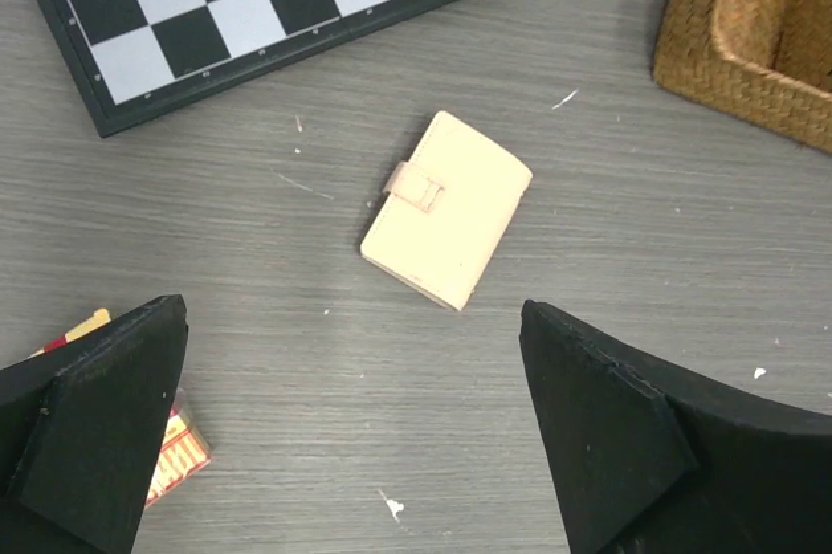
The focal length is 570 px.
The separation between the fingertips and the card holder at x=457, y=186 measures twenty-two centimetres.
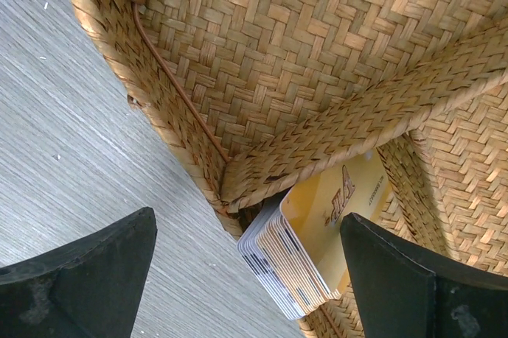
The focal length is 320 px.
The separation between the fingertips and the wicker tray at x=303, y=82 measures eight centimetres.
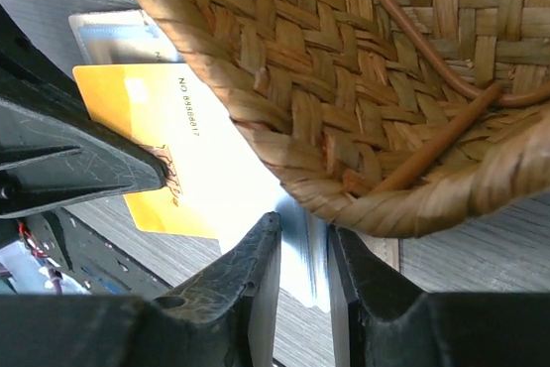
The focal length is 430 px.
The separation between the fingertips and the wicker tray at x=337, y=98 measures eight centimetres.
